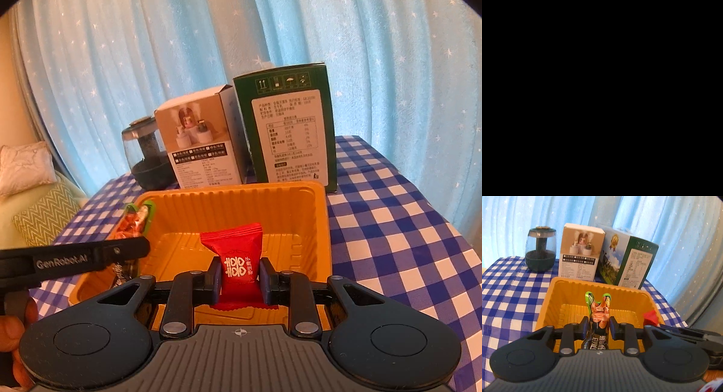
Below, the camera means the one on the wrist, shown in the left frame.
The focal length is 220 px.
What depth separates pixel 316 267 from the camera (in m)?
0.178

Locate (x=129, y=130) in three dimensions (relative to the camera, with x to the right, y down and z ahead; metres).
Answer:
(-0.249, -0.175, 0.441)

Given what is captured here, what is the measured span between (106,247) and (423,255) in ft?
1.048

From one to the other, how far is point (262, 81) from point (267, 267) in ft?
0.774

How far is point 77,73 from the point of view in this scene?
2.150 ft

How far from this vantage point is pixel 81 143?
96.2 centimetres

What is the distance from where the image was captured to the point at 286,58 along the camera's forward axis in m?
0.528

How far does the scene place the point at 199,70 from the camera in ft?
2.013

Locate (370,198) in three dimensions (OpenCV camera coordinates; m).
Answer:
(0.201, -0.015, 0.308)

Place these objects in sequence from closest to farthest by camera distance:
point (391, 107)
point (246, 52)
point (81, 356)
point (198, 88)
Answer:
point (81, 356)
point (246, 52)
point (391, 107)
point (198, 88)

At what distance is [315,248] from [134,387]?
0.183 m

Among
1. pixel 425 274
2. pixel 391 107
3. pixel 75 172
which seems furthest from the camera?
pixel 75 172

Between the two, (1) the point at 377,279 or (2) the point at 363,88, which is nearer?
(1) the point at 377,279

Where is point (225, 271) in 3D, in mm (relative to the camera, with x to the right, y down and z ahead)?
(-9, 37, 127)

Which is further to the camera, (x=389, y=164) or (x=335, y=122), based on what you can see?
(x=335, y=122)

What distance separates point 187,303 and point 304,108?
27.8 centimetres

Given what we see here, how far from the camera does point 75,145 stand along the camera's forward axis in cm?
95.8

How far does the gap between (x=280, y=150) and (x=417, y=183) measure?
1.883 ft

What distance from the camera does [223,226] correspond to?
1.022 ft

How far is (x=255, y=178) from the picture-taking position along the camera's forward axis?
43.4 cm

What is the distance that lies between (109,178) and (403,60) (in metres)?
1.341

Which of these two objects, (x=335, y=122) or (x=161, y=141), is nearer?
(x=161, y=141)

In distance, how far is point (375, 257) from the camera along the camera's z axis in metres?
0.227
